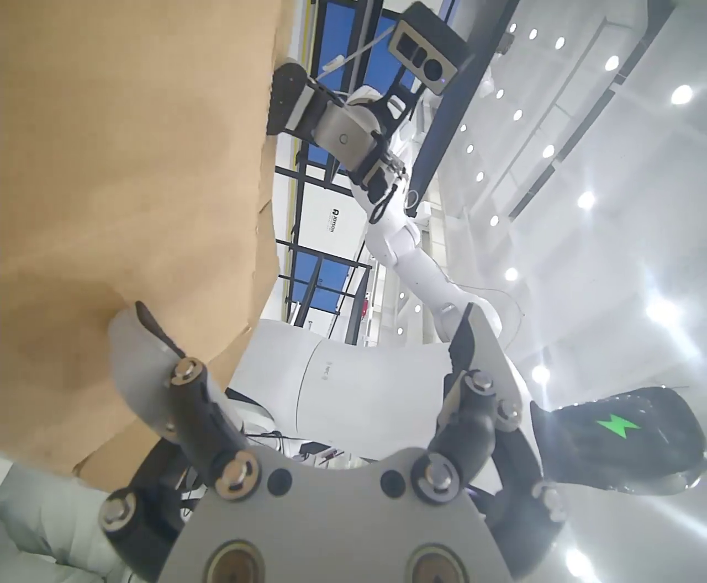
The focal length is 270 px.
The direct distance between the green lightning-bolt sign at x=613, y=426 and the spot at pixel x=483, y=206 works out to 5.25 m.
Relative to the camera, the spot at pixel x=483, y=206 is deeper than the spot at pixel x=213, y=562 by 4.74 m.
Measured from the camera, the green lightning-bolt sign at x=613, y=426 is 0.41 m away.
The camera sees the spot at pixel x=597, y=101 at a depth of 3.02 m.
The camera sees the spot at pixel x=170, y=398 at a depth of 0.07 m.
